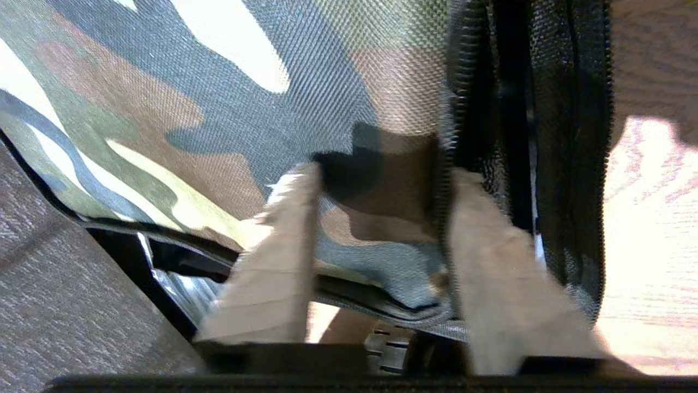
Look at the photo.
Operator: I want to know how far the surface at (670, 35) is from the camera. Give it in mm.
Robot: Approximately 205 mm.
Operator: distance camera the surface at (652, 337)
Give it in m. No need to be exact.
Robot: Depth: 0.32 m.
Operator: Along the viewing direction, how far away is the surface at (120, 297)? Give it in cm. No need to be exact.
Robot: The depth is 57 cm.
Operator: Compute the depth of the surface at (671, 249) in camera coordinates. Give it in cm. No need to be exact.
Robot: Approximately 27 cm.
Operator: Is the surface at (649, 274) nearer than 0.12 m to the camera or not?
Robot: nope
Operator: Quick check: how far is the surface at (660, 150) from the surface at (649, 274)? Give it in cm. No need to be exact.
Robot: They're about 11 cm apart.
